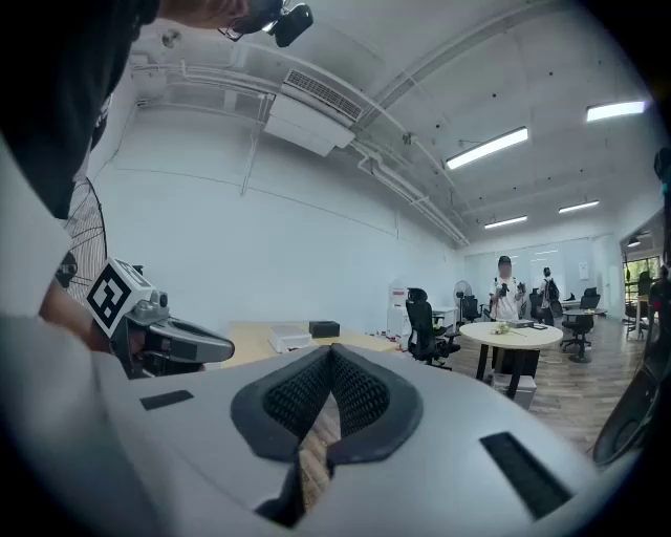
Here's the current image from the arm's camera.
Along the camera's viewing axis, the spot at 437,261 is 368cm out.
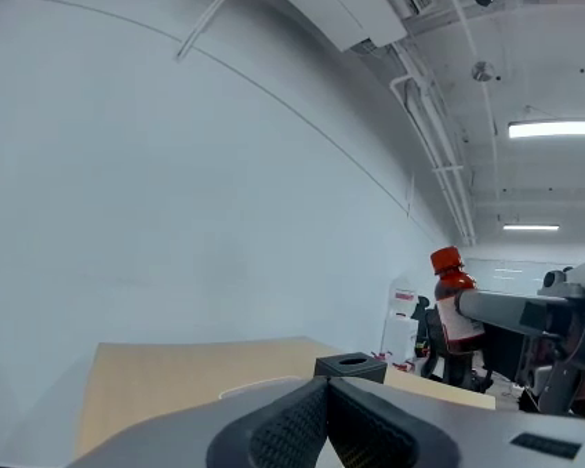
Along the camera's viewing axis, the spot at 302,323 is 122cm out.
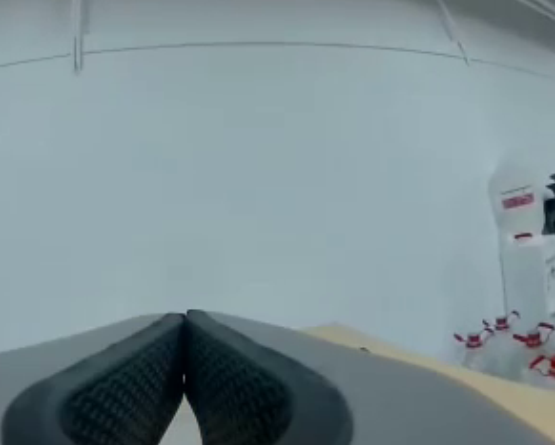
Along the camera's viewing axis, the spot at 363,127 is 145cm out.
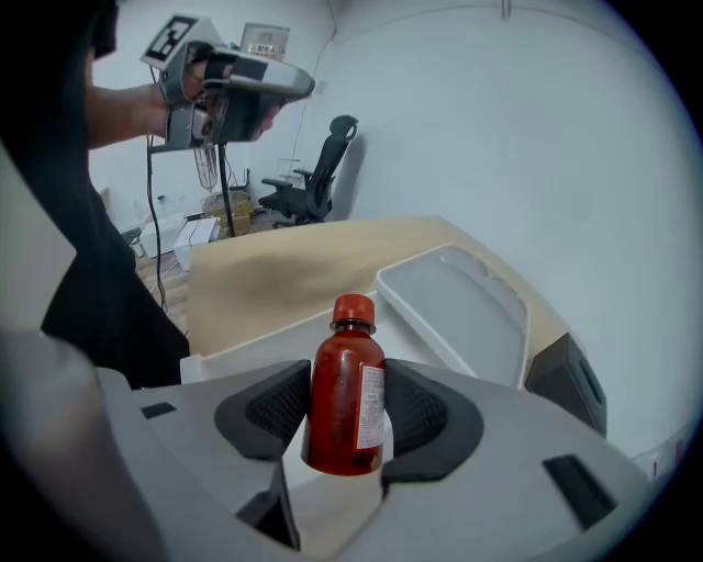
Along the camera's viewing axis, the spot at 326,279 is 30cm out.
